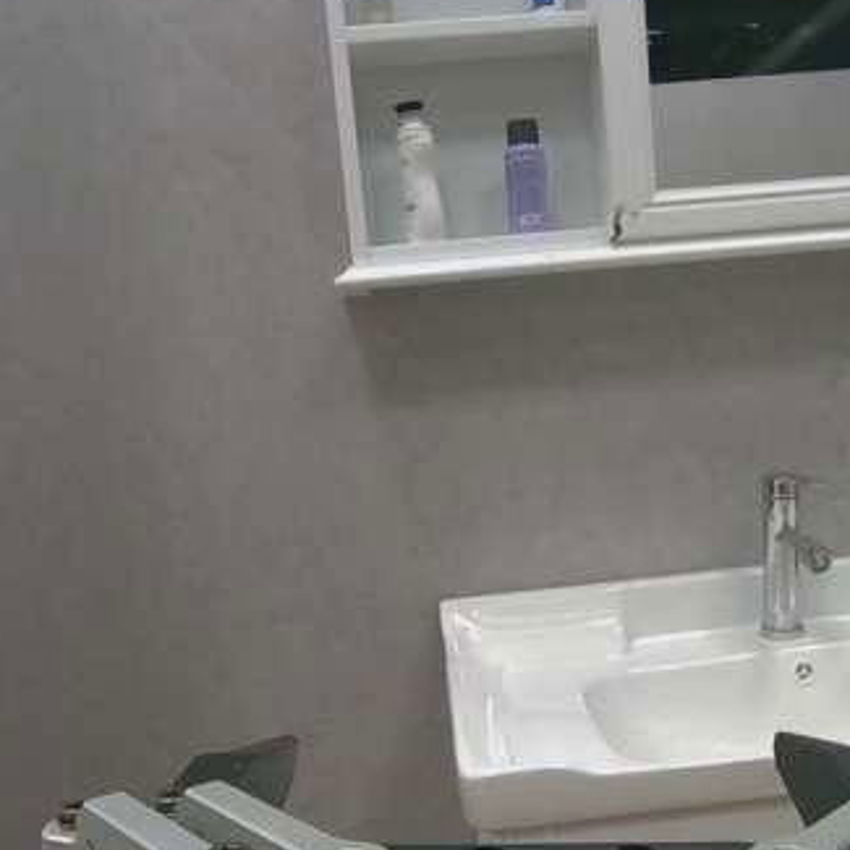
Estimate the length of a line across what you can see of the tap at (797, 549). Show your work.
True size ≈ 17.9 cm
Edges: (797, 474), (797, 634)
Size in pixels = 634 − 474 = 160 px
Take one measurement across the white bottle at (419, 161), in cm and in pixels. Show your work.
True size ≈ 13.4 cm
Edges: (416, 102), (425, 240)
Size in pixels = √((425 − 416)² + (240 − 102)²) = 138 px
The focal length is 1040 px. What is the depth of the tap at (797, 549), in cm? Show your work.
Distance from the camera = focal length × true size / size in pixels = 1040 × 17.9 / 160 = 116.3 cm
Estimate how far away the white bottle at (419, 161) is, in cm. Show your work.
Distance from the camera = focal length × true size / size in pixels = 1040 × 13.4 / 138 = 101.0 cm
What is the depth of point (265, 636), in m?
1.165
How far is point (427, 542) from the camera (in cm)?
116.1
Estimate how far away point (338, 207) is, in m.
1.099
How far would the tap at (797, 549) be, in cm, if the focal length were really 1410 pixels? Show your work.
Distance from the camera = focal length × true size / size in pixels = 1410 × 17.9 / 160 = 157.7 cm
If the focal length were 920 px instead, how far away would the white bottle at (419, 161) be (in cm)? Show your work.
Distance from the camera = focal length × true size / size in pixels = 920 × 13.4 / 138 = 89.3 cm
